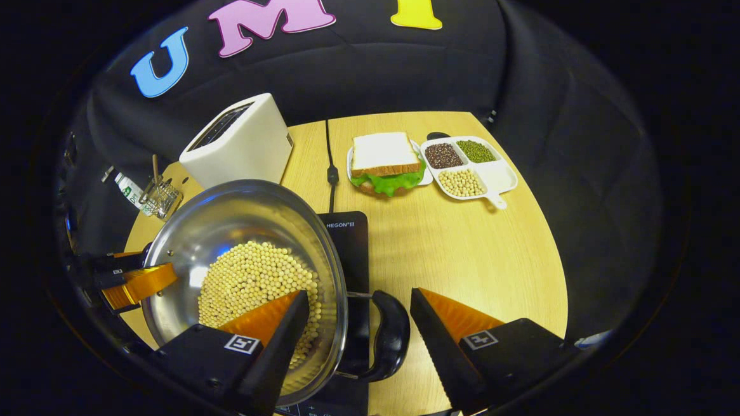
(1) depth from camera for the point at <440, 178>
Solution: Roughly 12.4 inches from the viewpoint.
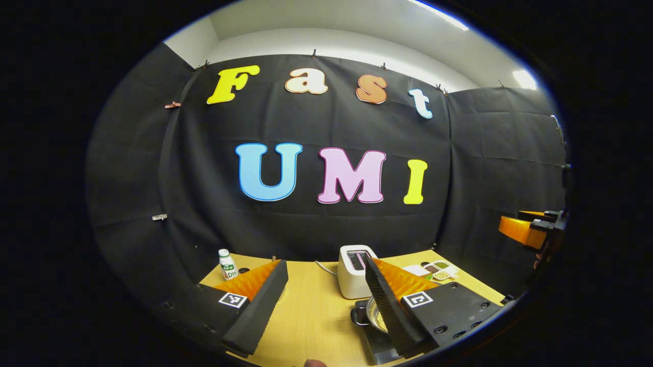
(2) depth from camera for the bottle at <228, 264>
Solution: Roughly 16.0 inches from the viewpoint.
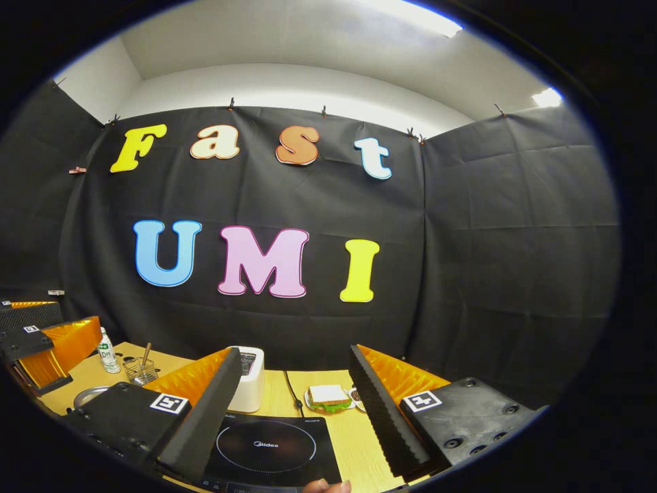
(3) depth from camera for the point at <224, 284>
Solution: Roughly 33.0 inches from the viewpoint.
